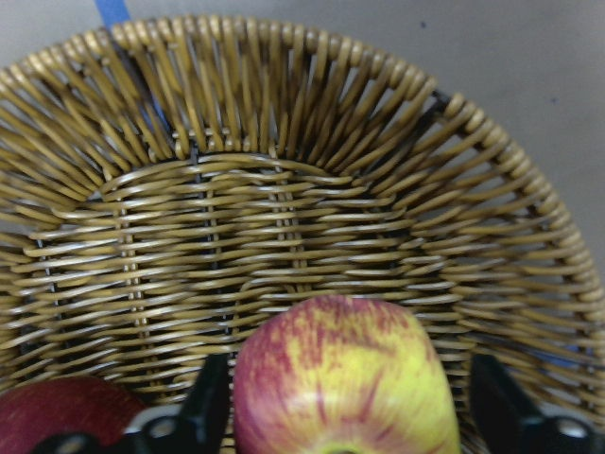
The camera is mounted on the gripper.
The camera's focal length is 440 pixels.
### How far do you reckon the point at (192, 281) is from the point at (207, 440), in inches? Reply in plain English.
The straight-line distance between the point at (192, 281) and the point at (207, 440) is 2.9 inches.

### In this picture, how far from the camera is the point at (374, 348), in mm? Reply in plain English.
The estimated depth of the point at (374, 348) from the camera is 120 millimeters.

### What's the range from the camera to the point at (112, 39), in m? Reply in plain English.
From where the picture was taken, the point at (112, 39) is about 0.117 meters away.

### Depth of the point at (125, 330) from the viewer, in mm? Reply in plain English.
The point at (125, 330) appears at a camera distance of 168 millimeters.

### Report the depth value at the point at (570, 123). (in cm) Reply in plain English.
The point at (570, 123) has a depth from the camera of 16.3 centimeters.

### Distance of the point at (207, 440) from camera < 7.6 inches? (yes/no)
yes

